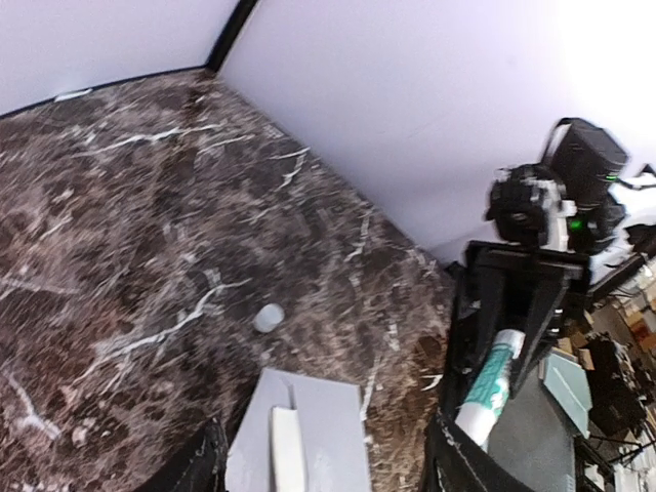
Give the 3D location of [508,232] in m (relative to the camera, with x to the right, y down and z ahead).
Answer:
(0.118, -0.009, 0.198)

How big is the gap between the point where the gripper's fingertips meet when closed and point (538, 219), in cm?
16.0

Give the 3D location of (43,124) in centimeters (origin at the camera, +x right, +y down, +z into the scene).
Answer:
(-36.8, -16.4, 34.9)

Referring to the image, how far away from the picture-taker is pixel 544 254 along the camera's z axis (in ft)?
0.695

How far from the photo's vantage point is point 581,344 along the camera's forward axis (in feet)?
9.237

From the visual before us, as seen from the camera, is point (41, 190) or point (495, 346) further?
point (41, 190)

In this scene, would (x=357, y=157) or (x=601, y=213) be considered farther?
(x=357, y=157)

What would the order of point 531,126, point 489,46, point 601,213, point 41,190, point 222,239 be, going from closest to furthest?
point 601,213 → point 41,190 → point 222,239 → point 489,46 → point 531,126

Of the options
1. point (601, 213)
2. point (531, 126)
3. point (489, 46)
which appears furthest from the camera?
point (531, 126)

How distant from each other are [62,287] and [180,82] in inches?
18.73

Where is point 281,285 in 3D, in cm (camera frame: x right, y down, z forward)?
(-4.7, 4.7, 43.1)

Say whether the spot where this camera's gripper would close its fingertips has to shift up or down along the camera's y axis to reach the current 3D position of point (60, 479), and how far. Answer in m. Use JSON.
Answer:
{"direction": "down", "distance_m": 0.121}

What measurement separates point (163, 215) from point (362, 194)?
414 mm

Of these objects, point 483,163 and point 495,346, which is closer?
point 495,346

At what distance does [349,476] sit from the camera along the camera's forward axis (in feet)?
1.024

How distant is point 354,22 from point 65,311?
2.206 feet

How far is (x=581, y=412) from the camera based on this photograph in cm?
65.5

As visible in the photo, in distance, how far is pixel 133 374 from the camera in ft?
0.872

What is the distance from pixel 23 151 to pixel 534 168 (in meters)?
0.505

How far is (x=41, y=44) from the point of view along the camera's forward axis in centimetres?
31.4

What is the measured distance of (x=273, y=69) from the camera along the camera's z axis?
70.7cm

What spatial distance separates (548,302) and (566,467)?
677 mm

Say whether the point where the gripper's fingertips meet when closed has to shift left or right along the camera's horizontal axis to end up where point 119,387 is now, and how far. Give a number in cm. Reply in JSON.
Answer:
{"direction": "left", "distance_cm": 17.3}

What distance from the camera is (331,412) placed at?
1.159 feet

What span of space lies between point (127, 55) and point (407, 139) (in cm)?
55.6

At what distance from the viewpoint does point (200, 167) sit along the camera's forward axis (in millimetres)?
476

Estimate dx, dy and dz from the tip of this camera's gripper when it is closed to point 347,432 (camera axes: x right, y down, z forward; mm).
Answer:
(29, 148, 256)
